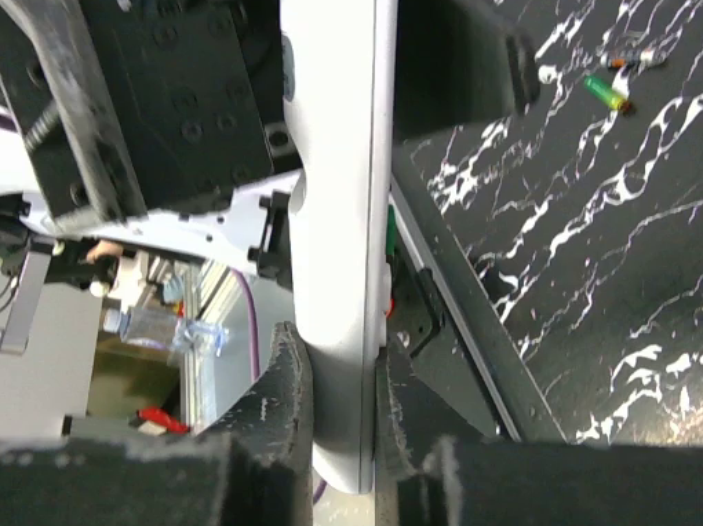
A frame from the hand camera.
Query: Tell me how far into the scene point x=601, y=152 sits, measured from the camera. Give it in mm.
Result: 387 millimetres
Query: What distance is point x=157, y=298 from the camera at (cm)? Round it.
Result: 141 centimetres
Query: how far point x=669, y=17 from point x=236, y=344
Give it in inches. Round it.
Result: 27 inches
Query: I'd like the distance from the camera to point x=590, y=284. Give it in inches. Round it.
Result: 14 inches
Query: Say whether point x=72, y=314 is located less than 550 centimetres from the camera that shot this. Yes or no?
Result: yes
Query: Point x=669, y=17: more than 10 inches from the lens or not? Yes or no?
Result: yes
